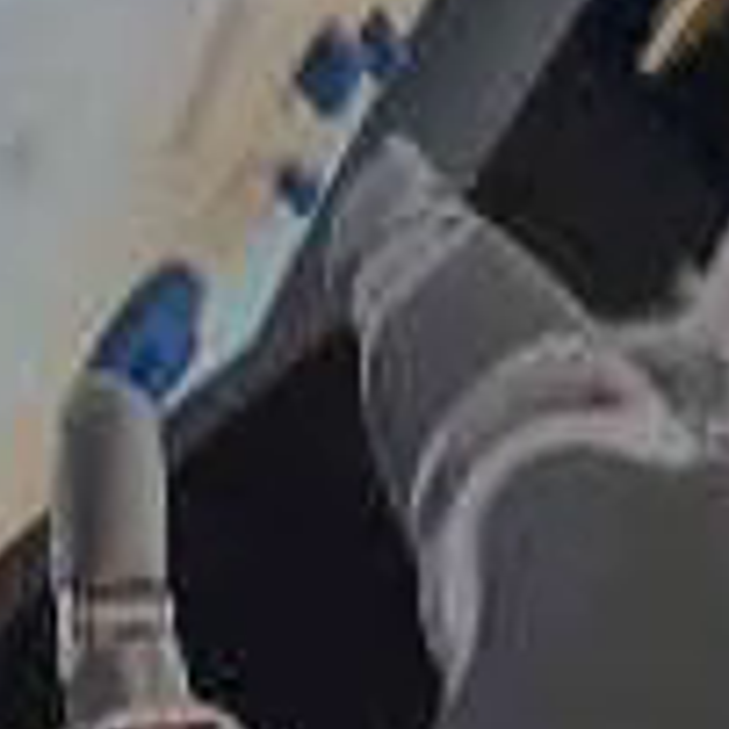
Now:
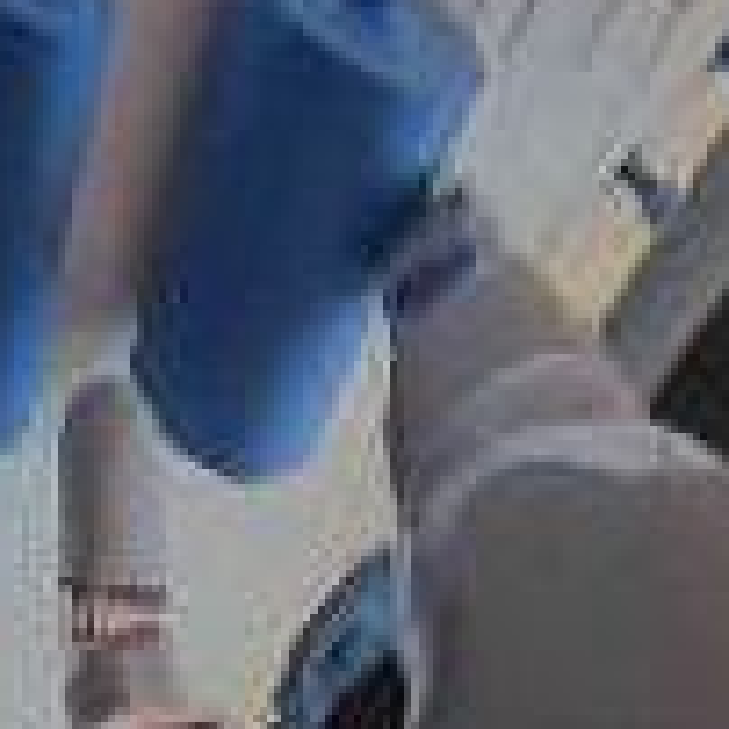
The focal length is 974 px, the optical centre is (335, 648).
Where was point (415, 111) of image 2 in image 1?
out of view
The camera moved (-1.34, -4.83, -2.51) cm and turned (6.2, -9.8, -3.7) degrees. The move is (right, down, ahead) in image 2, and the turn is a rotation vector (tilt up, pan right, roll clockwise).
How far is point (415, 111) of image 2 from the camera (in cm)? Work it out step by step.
Same point in image 1: out of view, so can't triangulate
Depth ≈ 10.4 cm
